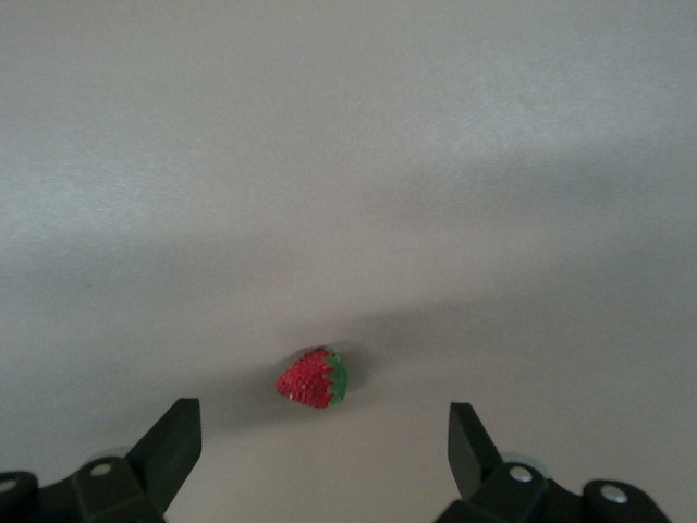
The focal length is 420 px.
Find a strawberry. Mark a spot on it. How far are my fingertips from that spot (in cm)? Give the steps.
Where the fingertips would meet: at (325, 425), depth ~ 16.4 cm
Strawberry: at (313, 378), depth ~ 21.1 cm
Ahead = object depth - fingertip depth = 21.1 - 16.4 = 4.7 cm
Right of the fingertips ~ -0.9 cm
Down from the fingertips ~ -0.6 cm
Distance = sqrt(ahead**2 + right**2 + down**2) = sqrt(4.7**2 + (-0.9)**2 + (-0.6)**2) = 4.8 cm
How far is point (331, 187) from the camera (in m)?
0.217
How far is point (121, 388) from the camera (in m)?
0.231
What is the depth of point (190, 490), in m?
0.245
